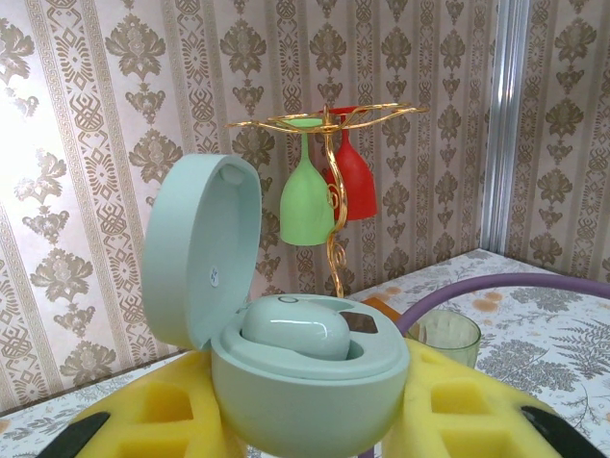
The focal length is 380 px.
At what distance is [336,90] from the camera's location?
24.27 inches

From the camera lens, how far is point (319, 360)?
0.061m

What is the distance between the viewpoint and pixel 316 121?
20.50 inches

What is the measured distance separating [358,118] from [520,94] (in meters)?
0.393

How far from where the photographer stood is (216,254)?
8.7 cm

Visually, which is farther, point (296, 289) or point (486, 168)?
point (486, 168)

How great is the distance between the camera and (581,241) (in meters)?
0.730

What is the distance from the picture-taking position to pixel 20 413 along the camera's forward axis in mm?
473

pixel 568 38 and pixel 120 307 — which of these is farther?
pixel 568 38

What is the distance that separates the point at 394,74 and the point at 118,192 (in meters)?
0.497

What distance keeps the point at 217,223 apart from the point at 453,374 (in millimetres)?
58

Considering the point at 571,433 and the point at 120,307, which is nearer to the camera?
the point at 571,433

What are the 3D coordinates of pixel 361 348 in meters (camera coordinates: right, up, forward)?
(0.010, -0.022, 0.070)

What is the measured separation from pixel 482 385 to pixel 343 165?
52.6cm

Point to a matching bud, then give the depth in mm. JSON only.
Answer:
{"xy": [290, 330], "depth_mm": 67}

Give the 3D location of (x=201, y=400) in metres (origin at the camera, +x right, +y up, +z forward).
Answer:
(-0.018, -0.029, 0.064)

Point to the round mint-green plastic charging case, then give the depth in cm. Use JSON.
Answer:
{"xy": [314, 378], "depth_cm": 5.7}

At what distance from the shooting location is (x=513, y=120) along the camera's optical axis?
79.3 centimetres

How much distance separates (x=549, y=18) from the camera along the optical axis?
70.1 centimetres
